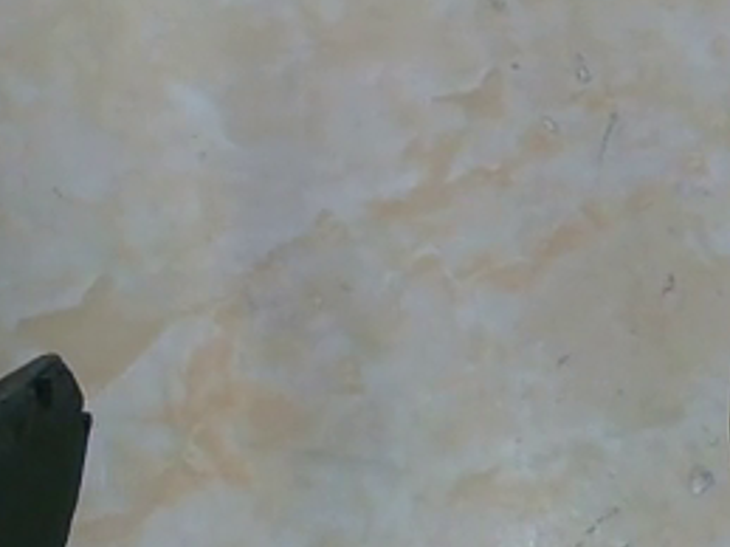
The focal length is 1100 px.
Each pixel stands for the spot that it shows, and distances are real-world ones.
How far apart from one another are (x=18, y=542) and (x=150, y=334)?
20.3cm

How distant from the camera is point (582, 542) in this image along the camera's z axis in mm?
349

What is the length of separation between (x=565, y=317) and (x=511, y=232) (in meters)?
0.033

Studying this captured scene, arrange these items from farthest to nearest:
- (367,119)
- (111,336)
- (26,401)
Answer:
(367,119), (111,336), (26,401)

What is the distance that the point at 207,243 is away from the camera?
13.31 inches

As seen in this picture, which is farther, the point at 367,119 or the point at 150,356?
the point at 367,119

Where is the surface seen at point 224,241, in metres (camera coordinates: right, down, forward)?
(-0.043, -0.010, 0.339)

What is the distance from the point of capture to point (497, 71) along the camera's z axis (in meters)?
0.374

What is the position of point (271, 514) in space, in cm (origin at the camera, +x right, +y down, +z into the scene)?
(-2.7, 7.1, 32.7)

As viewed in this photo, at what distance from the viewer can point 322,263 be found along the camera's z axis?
34.6 cm

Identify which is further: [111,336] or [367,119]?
[367,119]

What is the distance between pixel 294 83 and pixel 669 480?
178 mm

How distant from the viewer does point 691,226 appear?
0.381 metres

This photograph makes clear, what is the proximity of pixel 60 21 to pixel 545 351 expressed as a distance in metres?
0.185

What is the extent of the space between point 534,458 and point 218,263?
117mm

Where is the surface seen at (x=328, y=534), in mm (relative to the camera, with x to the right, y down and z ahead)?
(-11, 77, 330)

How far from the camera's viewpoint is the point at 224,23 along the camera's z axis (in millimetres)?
353

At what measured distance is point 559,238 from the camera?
0.368m

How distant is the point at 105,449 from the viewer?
1.046ft

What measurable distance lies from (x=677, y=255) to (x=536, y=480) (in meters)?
0.094

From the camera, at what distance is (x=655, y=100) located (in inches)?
15.27

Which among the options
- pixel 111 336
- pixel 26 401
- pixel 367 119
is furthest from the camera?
pixel 367 119

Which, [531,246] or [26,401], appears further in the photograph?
[531,246]
